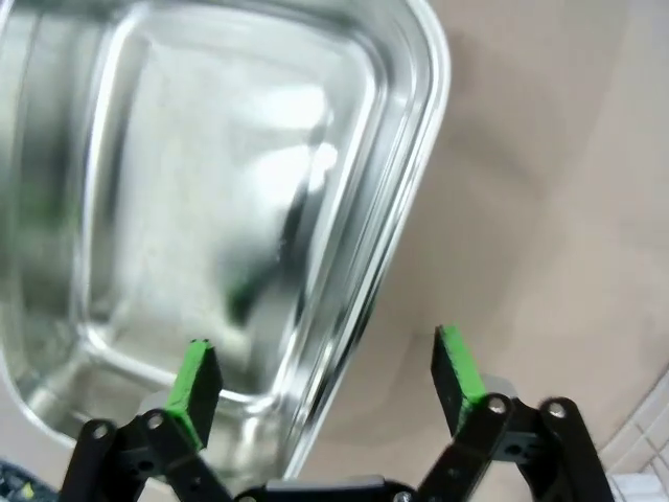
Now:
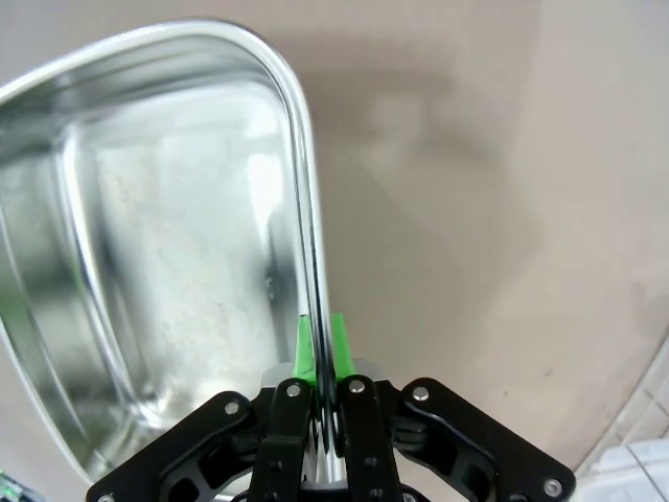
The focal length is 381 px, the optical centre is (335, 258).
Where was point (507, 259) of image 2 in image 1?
[526, 273]
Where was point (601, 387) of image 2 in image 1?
[595, 415]
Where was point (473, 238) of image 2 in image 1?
[496, 246]
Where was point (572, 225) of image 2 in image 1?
[595, 246]
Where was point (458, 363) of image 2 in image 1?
hidden
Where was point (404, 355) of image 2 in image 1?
[405, 359]
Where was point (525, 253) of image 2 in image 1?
[545, 269]
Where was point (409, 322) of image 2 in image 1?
[416, 325]
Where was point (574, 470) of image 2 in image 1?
hidden
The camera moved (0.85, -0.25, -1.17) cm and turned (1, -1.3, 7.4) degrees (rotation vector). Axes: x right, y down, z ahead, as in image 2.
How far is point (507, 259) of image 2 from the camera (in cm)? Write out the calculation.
Same point in image 1: (526, 273)
Lens distortion: too large to triangulate
Depth by eye ≈ 15.5 cm
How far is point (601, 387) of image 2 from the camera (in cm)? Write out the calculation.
Same point in image 1: (595, 415)
Lens distortion: too large to triangulate
Depth by eye ≈ 18.4 cm
